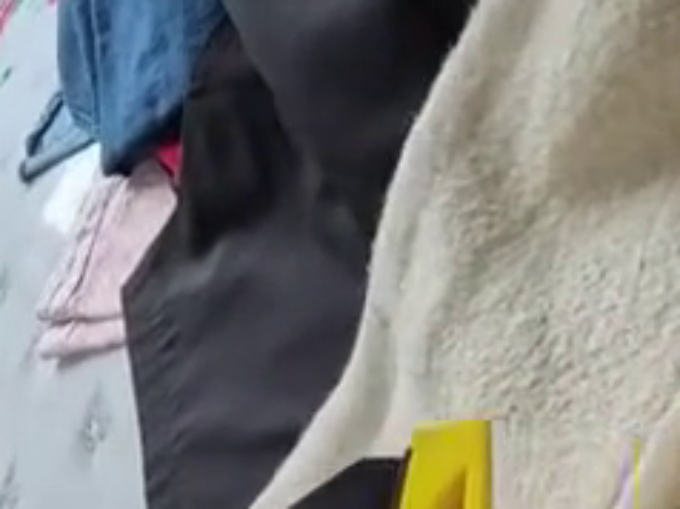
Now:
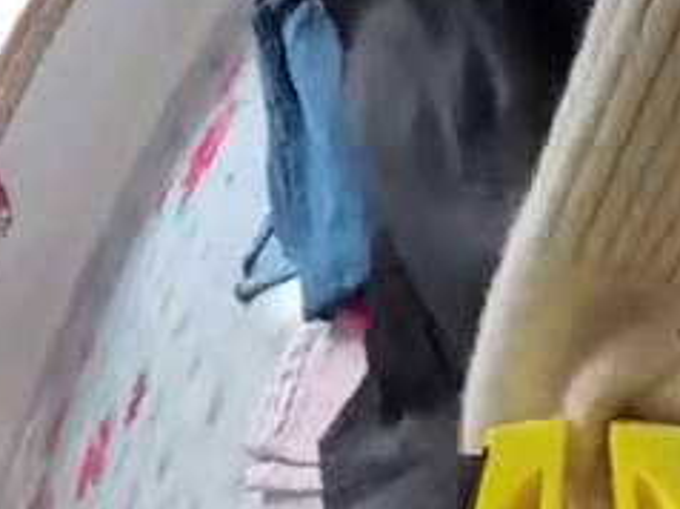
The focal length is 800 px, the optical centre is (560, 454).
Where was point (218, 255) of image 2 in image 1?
out of view
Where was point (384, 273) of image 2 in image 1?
[208, 86]
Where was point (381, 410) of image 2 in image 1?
[192, 242]
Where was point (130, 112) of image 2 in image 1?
out of view
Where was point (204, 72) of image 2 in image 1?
out of view
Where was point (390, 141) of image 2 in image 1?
out of view
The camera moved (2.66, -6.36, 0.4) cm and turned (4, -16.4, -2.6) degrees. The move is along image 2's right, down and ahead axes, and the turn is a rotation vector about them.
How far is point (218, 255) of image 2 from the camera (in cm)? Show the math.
Same point in image 1: out of view, so can't triangulate
Estimated depth ≈ 82.9 cm
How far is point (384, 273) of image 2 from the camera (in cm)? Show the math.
Same point in image 1: (208, 86)
Lens distortion: too large to triangulate
Estimated depth ≈ 35.6 cm
